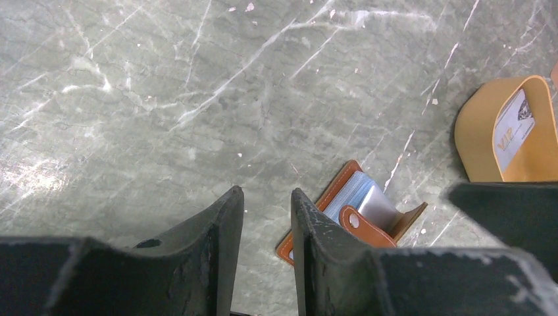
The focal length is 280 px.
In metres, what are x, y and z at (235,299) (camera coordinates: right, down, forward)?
(-0.035, 0.115, 0.232)

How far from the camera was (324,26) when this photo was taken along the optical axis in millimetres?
219

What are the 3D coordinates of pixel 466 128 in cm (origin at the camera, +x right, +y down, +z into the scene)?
(19.1, -3.2, 28.7)

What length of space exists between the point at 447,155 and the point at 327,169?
157 mm

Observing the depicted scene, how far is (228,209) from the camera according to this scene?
109 mm

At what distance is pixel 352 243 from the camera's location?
79 mm

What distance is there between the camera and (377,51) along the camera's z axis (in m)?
0.244

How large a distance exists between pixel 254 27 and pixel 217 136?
8.0 centimetres

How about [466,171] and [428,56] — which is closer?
[428,56]

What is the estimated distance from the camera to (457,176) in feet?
1.065

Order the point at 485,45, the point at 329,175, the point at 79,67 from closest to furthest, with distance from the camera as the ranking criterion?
the point at 79,67, the point at 329,175, the point at 485,45

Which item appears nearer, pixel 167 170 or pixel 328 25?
pixel 167 170

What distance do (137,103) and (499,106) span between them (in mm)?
308

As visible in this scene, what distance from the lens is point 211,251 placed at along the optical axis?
7.9cm

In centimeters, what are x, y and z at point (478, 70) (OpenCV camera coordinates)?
(21.8, -9.7, 30.6)

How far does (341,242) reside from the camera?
0.079m

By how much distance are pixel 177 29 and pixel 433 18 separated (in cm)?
23.3

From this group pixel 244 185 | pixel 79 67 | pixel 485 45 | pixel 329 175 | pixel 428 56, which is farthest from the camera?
pixel 485 45

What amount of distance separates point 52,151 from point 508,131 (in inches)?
15.95

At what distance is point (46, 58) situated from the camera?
0.153 meters

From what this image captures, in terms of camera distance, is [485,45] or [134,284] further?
[485,45]

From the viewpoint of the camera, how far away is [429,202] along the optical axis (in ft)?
1.021

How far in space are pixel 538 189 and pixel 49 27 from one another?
0.269m
